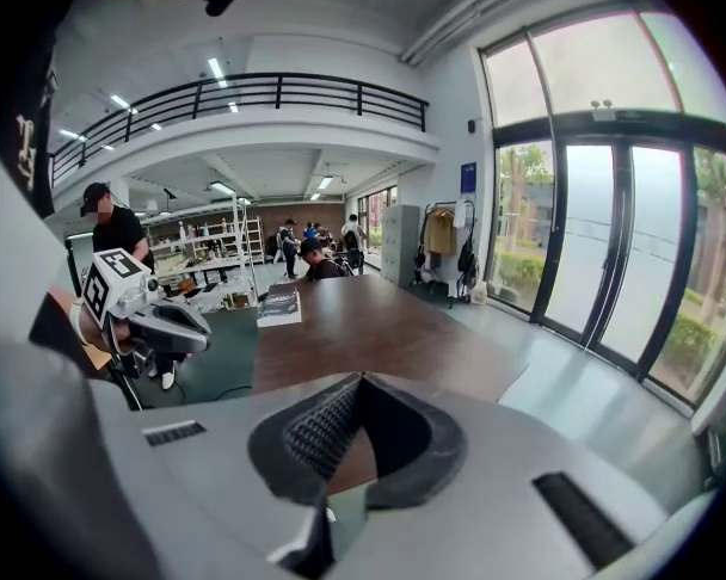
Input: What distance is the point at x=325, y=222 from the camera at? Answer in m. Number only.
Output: 5.35
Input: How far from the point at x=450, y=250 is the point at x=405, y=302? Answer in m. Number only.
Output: 2.48
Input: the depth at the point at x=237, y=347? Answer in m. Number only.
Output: 1.85
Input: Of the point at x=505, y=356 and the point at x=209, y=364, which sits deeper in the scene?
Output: point at x=209, y=364
